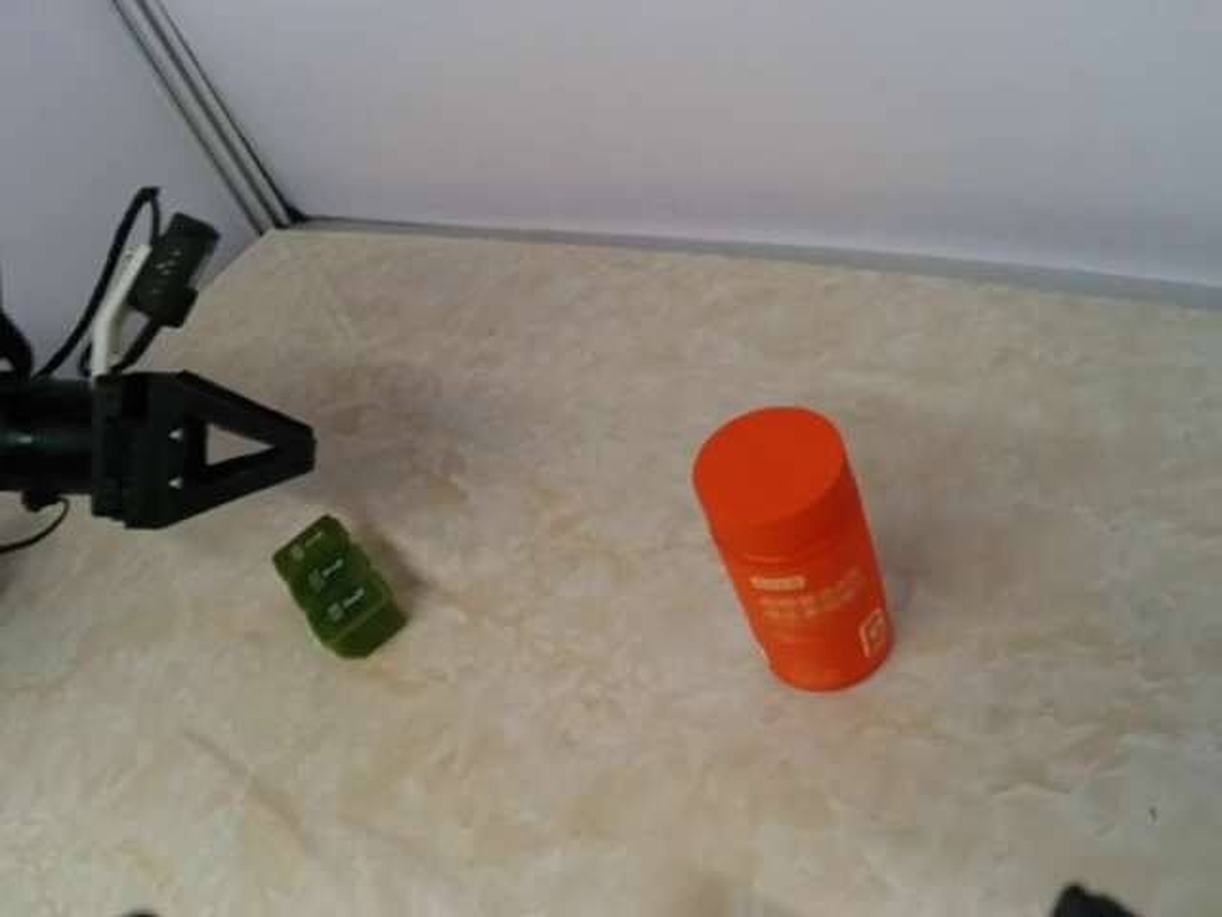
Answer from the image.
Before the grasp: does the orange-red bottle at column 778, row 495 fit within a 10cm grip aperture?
Yes
